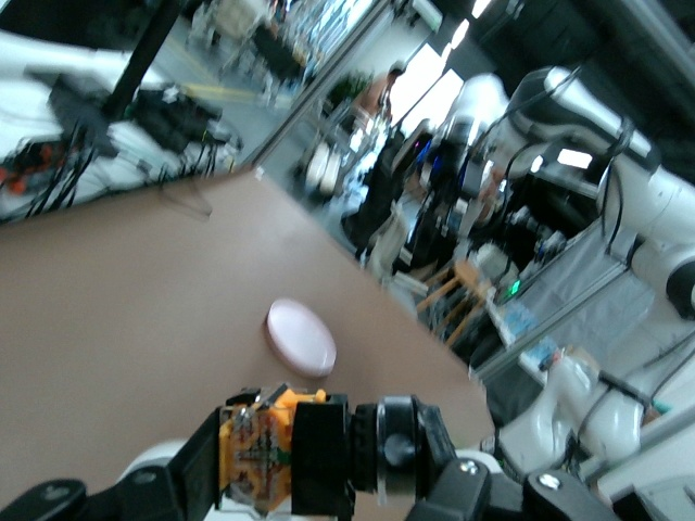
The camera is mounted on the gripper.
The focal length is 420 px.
The estimated distance from the surface at (466, 144) to the surface at (641, 402) is 59.4cm.
The estimated distance from the surface at (606, 189) to the surface at (49, 292) is 84.1cm.
The estimated distance from the surface at (295, 414) to the surface at (58, 345) is 53.5cm.
The distance between the lens and the surface at (338, 466) is 12.9cm.
